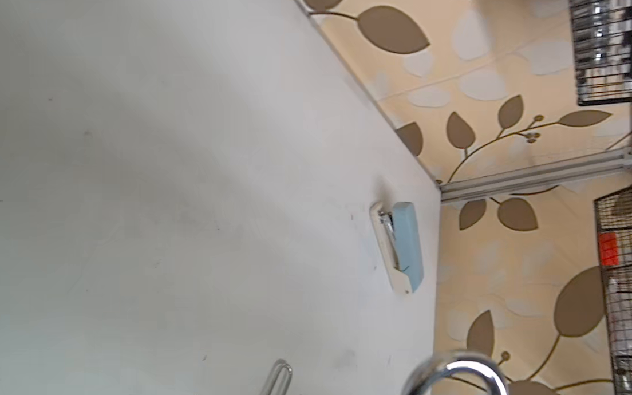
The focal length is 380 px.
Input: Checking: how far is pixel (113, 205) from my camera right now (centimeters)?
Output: 32.2 centimeters
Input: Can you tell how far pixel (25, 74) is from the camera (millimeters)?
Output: 297 millimeters
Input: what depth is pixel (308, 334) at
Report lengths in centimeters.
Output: 46.3 centimeters
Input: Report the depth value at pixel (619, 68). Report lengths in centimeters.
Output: 37.3 centimeters
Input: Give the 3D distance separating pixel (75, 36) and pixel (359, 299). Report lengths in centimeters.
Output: 42.5 centimeters
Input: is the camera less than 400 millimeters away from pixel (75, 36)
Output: yes
